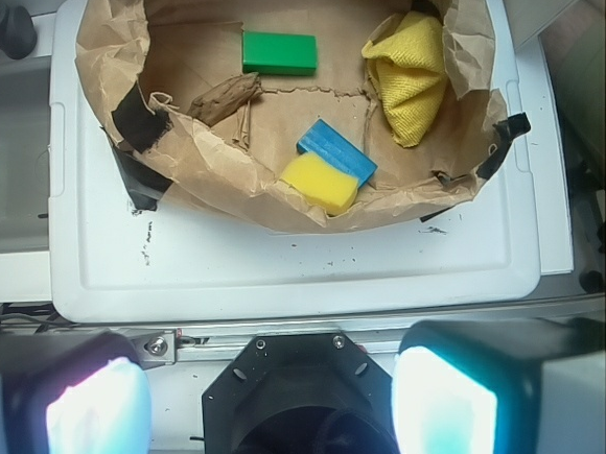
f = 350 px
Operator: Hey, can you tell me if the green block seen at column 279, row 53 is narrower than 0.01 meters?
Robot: no
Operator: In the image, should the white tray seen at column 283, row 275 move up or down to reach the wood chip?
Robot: up
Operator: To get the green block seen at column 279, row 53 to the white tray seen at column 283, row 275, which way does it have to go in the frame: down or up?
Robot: down
